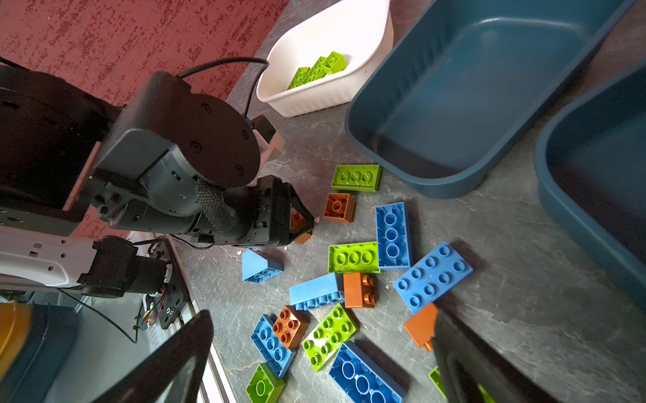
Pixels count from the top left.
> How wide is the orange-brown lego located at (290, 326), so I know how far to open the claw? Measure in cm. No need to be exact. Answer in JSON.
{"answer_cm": 4}
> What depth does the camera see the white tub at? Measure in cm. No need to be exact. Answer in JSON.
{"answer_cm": 41}
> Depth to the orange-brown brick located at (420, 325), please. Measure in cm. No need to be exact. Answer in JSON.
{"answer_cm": 19}
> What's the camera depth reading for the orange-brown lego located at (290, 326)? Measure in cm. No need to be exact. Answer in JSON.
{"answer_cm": 26}
